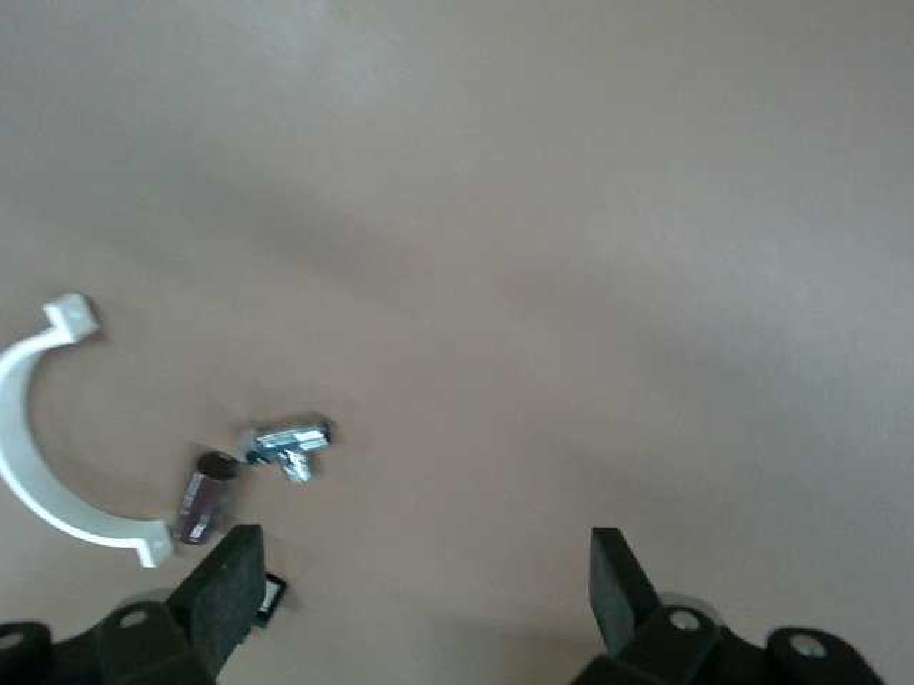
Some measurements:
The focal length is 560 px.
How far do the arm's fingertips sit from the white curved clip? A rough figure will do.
~385 mm
